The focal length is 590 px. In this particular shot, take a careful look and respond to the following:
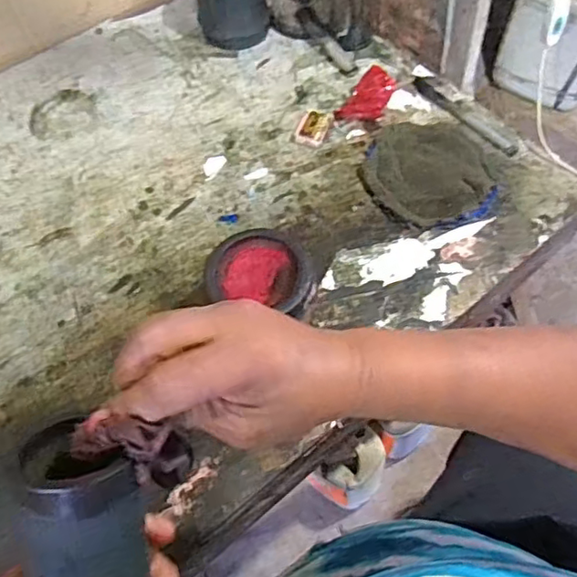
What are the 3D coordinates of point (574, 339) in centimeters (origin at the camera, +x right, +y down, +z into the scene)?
(17.0, 3.0, 33.6)

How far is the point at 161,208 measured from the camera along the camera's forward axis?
772mm

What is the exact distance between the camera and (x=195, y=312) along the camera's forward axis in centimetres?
29.8

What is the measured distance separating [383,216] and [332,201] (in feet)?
0.227

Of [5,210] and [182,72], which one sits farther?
[182,72]

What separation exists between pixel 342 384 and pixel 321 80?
2.162 ft

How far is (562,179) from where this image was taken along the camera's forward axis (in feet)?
2.423

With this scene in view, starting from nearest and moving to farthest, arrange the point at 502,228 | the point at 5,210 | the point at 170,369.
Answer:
the point at 170,369 → the point at 502,228 → the point at 5,210

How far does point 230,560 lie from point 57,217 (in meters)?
0.642

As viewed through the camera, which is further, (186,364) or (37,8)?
(37,8)

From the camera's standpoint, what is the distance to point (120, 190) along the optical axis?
79.2 centimetres

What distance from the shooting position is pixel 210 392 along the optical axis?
0.914ft

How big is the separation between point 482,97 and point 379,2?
0.357 metres

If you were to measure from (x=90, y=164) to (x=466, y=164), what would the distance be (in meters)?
0.500

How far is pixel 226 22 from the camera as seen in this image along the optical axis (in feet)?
2.893

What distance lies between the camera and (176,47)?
3.086ft

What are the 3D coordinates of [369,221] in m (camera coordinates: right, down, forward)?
(0.102, -0.084, 0.731)

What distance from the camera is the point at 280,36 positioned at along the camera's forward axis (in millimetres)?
930

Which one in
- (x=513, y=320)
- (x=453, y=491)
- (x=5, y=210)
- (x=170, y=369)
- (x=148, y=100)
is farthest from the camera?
(x=513, y=320)

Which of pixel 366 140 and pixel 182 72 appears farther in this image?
pixel 182 72

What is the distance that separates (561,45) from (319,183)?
0.579 m

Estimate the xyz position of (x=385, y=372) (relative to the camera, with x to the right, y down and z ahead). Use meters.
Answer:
(0.056, 0.047, 0.333)

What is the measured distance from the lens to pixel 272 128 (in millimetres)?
831
